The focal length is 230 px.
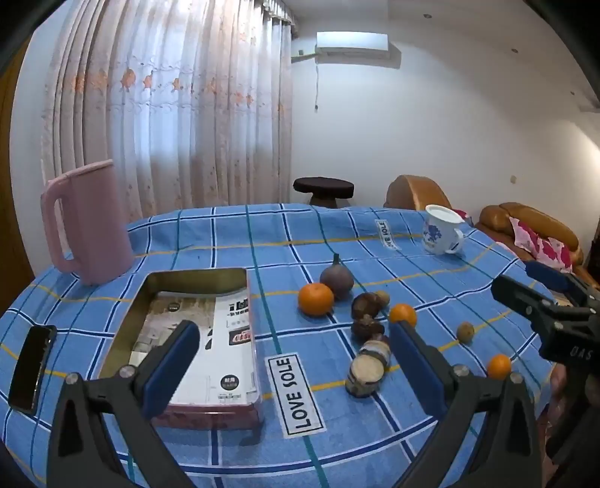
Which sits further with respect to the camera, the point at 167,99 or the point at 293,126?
the point at 293,126

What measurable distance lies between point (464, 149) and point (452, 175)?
0.375 metres

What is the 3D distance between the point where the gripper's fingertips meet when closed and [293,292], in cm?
20.6

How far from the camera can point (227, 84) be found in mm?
1231

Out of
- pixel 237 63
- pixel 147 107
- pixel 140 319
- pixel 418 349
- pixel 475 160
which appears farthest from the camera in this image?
pixel 475 160

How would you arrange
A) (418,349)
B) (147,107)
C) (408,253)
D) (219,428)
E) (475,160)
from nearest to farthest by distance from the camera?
(418,349)
(219,428)
(408,253)
(147,107)
(475,160)

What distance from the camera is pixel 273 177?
222.9cm

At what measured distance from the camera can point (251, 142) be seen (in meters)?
1.782

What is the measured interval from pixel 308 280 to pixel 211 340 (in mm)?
179

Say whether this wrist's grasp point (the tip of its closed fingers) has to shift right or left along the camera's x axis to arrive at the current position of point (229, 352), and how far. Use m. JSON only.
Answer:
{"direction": "left", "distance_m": 0.070}

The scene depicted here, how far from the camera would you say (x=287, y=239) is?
47.6cm

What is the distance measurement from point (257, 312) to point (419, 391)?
0.246 m

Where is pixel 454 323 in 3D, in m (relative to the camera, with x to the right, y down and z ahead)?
(0.237, 0.097, 0.267)

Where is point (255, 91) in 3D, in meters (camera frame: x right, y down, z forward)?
(-0.332, -1.442, 1.605)

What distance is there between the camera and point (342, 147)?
92.90 inches

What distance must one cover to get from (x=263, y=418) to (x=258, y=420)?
0.049 ft

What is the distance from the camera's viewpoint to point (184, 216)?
46.3cm

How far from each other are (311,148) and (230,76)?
139.9cm

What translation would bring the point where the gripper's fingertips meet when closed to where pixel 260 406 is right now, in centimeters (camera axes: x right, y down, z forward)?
(-2.6, 8.2, 2.0)

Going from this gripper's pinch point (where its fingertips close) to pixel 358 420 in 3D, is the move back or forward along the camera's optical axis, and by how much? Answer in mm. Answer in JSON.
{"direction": "forward", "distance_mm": 31}

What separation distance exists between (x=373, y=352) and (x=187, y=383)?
0.620 ft

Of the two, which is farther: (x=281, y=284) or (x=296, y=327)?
(x=281, y=284)

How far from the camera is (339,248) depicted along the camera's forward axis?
1.534 ft

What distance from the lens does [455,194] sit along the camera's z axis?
2.151 meters

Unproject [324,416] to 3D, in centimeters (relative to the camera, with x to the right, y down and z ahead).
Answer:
(2.8, 14.3, 16.7)

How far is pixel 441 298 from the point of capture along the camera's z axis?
31.8 cm

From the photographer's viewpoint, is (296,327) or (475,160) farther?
(475,160)
